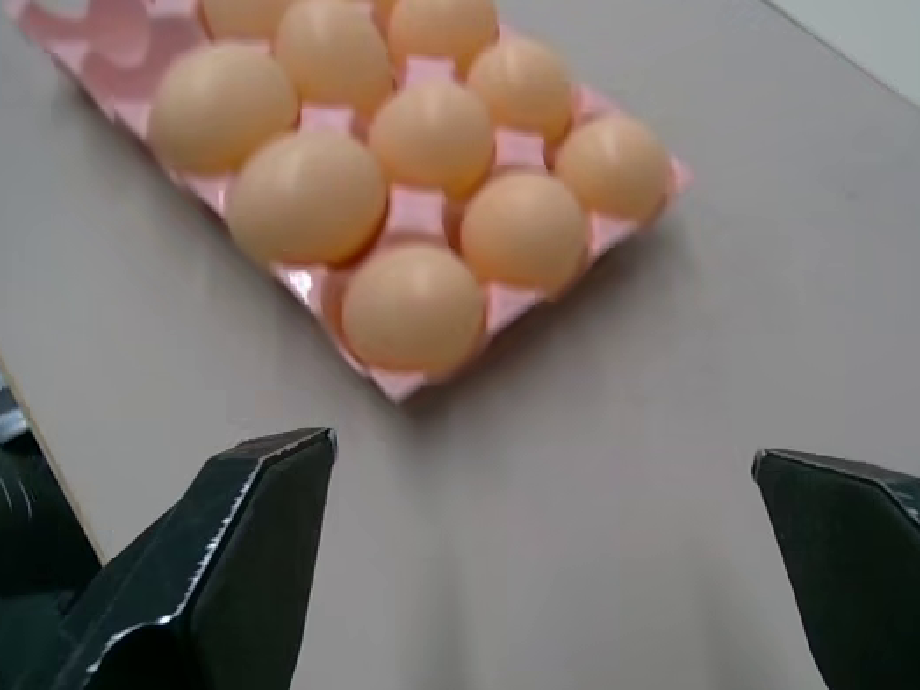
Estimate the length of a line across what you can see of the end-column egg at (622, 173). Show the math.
Actual span ≈ 3.8 cm
Edges: (578, 130), (658, 209)
Apparent span = √((658 - 578)² + (209 - 130)²) = 112 px
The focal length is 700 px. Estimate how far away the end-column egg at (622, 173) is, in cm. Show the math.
Distance = focal length × actual span / apparent span = 700 × 3.8 / 112 = 23.8 cm
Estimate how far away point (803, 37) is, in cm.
33.8
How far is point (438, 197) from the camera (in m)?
0.222
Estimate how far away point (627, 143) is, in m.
0.233
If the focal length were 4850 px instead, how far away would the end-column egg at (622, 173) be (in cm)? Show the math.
Distance = focal length × actual span / apparent span = 4850 × 3.8 / 112 = 164.6 cm
